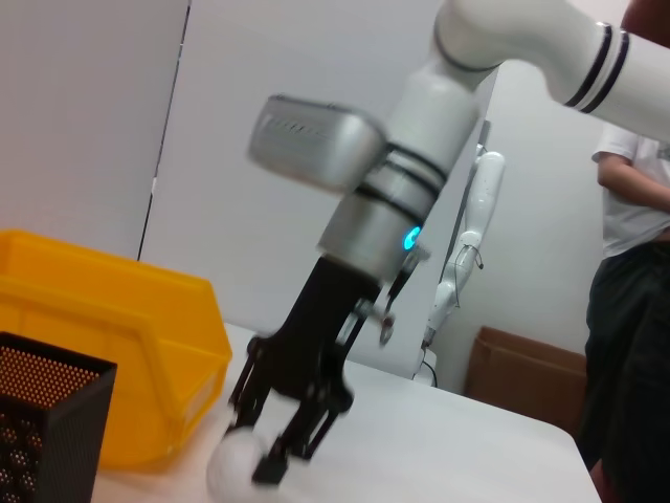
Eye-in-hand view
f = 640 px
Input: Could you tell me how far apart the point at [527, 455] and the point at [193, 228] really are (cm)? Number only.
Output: 49.3
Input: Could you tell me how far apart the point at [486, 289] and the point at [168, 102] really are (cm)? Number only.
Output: 215.7
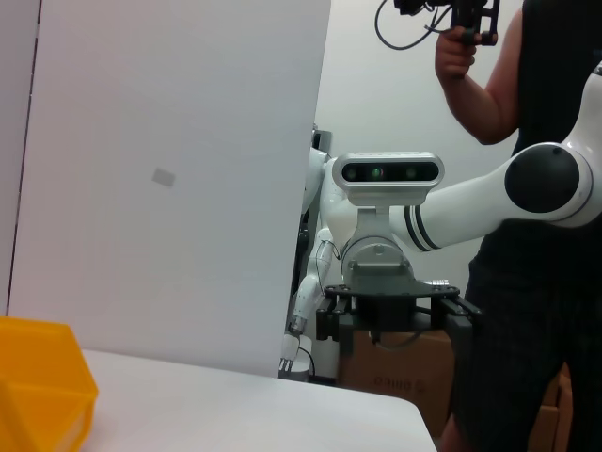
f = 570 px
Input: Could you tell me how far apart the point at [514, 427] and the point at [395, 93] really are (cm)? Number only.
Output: 183.4
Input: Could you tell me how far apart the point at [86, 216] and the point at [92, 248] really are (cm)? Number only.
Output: 4.6
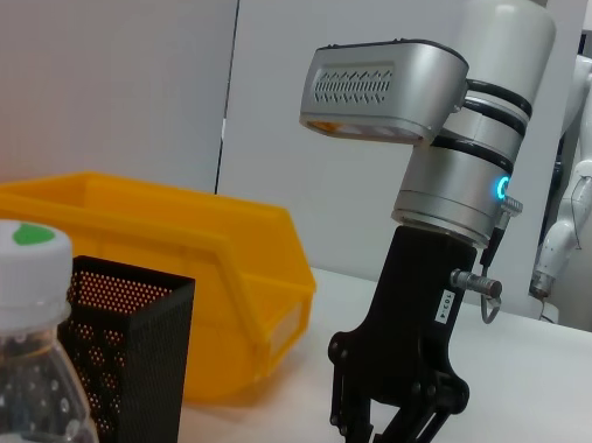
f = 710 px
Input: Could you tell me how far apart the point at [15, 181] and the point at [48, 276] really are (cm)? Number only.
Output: 45.2
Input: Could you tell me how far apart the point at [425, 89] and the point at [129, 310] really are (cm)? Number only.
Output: 20.1
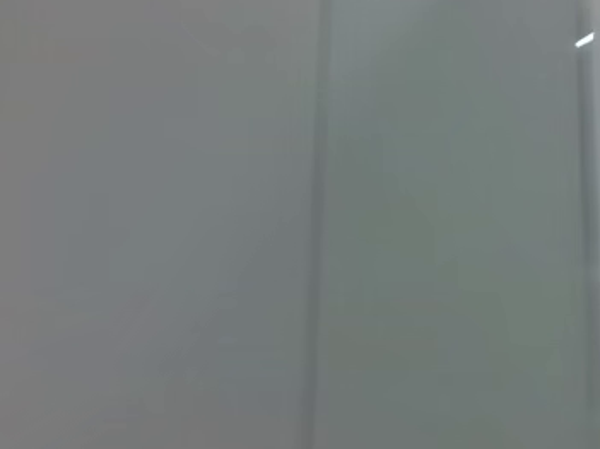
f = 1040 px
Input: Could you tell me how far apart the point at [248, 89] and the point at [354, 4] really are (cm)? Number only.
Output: 16.1
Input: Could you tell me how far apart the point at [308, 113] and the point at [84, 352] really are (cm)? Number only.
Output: 28.0
